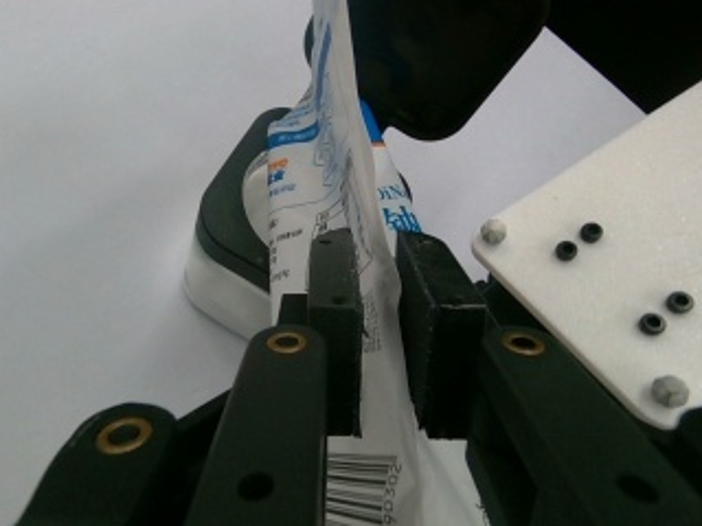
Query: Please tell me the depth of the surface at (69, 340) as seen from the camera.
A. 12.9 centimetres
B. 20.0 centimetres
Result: B. 20.0 centimetres
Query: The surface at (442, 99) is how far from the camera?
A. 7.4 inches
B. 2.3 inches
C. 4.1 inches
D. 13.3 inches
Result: A. 7.4 inches
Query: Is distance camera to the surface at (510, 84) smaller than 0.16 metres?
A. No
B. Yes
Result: A. No
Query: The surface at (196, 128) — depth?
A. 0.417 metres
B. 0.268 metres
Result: B. 0.268 metres
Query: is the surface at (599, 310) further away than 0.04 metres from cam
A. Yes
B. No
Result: A. Yes
